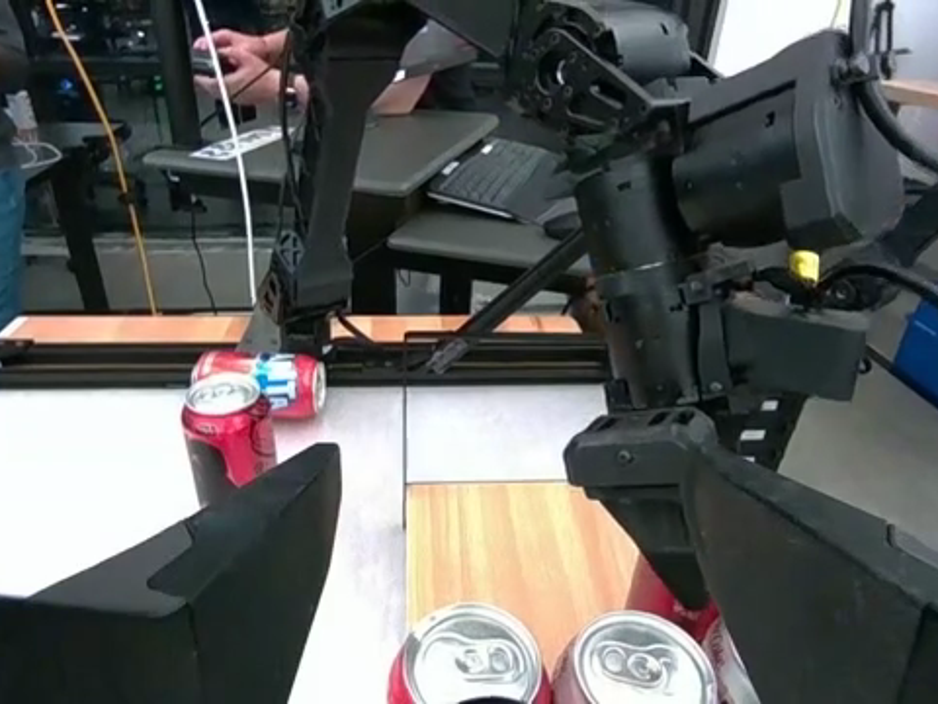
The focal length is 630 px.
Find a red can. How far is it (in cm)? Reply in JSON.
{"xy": [229, 431], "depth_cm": 45.8}
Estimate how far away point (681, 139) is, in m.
0.26
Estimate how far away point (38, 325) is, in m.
0.78
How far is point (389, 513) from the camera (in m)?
0.54
